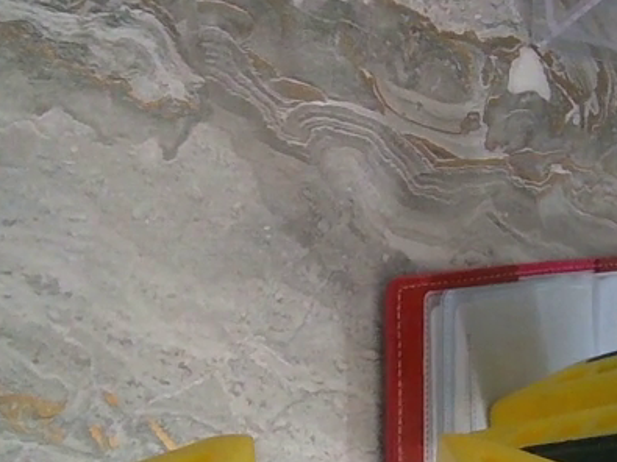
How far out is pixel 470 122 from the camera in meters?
0.206

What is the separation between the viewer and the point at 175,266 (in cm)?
16.1

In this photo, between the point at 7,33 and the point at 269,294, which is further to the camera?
the point at 269,294

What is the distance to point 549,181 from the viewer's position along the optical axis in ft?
0.735

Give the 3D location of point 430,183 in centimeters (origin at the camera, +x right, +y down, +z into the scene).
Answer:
(4.0, -1.5, 19.9)

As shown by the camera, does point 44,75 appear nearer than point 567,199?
Yes

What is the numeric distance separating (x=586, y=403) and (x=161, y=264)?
5.13 inches

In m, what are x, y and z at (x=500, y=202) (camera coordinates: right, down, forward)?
(0.068, -0.010, 0.213)

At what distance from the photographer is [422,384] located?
0.193m

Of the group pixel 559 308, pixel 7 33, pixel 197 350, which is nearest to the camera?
pixel 7 33

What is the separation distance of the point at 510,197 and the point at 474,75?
4.5cm

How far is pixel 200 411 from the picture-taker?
16.5 cm

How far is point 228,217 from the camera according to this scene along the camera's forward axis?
16.7 centimetres

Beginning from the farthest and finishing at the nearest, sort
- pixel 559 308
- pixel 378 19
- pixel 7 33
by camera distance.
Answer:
pixel 559 308 > pixel 378 19 > pixel 7 33

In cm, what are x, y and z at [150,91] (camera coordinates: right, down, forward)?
(-4.0, -3.5, 15.7)

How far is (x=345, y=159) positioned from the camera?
184 millimetres

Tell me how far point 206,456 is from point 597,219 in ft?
0.672

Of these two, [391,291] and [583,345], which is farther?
[583,345]

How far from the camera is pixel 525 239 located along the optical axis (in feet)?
0.718

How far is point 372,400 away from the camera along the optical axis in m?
0.190

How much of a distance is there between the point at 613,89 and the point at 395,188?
11.5 centimetres

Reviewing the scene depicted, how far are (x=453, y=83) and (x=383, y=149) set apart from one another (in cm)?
3.7

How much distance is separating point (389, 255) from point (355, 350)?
3.1 cm
